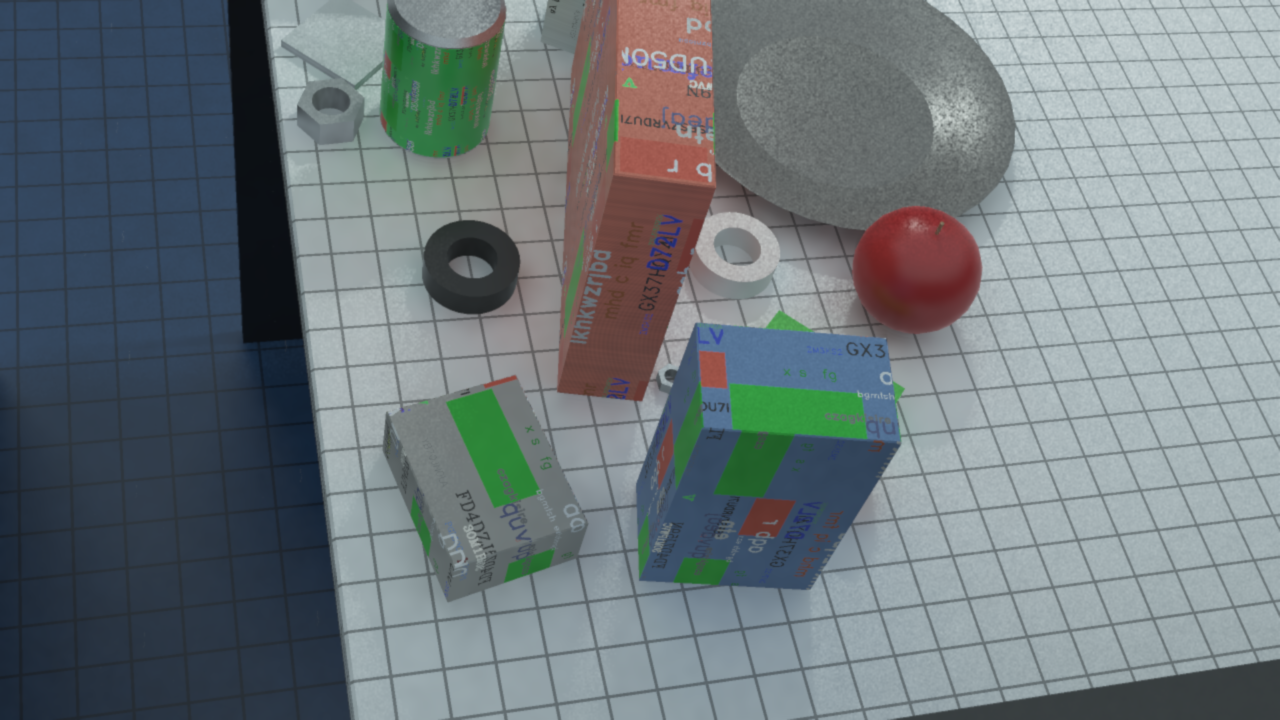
the can at 440,73 camera range ... 96 cm
closer one (pixel 74,25, the box at 483,487) ... The box at 483,487
foreground pick, pixel 459,550 vs the tile at 340,41 ... Pixel 459,550
pixel 941,370 z-depth ... 101 cm
straight-line distance the tile at 340,41 to the can at 440,73 ... 14 cm
farther from viewpoint pixel 79,523 vs pixel 729,171 ... Pixel 79,523
3D distance between pixel 947,507 and the box at 483,487 ... 29 cm
